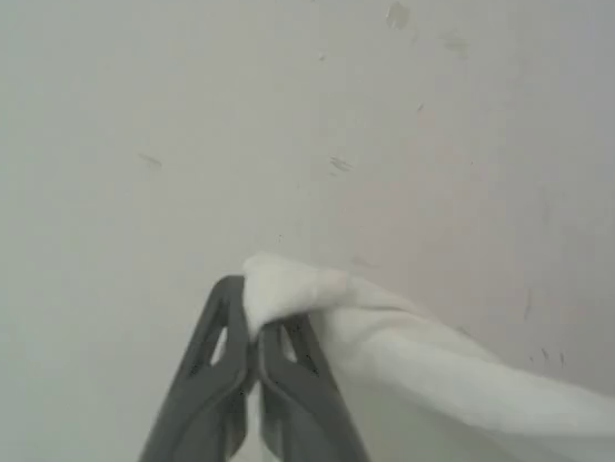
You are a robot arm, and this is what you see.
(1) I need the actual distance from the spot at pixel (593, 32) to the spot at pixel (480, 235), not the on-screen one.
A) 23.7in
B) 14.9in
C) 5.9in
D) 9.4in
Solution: C)
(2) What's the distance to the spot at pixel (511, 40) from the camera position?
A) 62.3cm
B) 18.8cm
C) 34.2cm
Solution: C)
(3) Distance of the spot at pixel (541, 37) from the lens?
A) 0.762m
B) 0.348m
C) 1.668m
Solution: B)
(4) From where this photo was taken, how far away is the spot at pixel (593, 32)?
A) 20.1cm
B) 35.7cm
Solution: B)
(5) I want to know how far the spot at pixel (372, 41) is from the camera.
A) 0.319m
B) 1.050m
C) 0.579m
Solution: A)
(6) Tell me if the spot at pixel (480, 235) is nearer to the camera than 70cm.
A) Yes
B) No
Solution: A)
